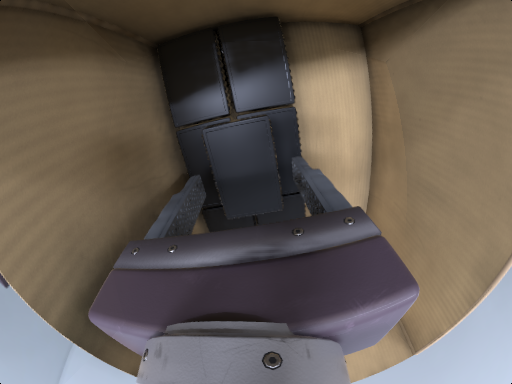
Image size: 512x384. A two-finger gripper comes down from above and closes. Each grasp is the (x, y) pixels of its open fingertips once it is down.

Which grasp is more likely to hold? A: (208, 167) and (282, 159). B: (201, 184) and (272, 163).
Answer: A

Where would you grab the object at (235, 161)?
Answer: [[208, 172], [284, 158]]

